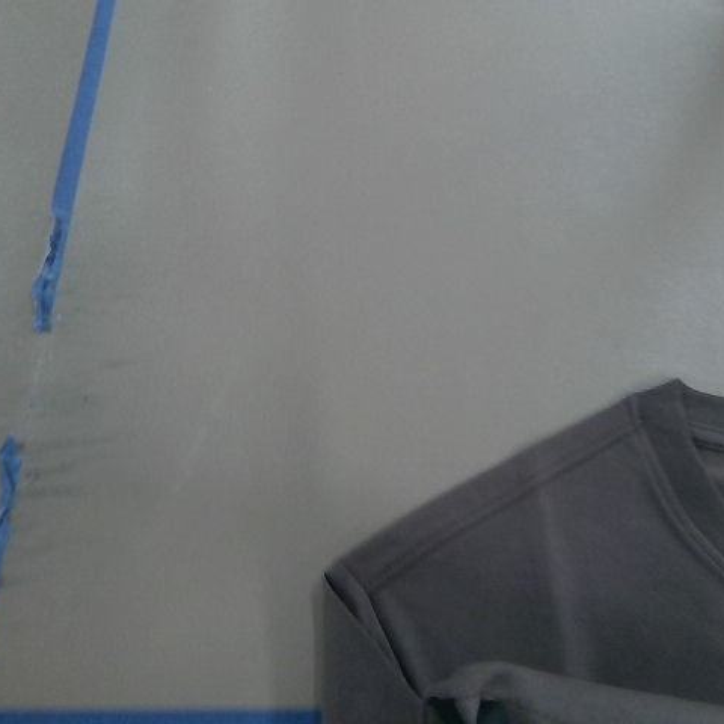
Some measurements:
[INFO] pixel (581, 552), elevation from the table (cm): 0.0
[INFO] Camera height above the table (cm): 27.7
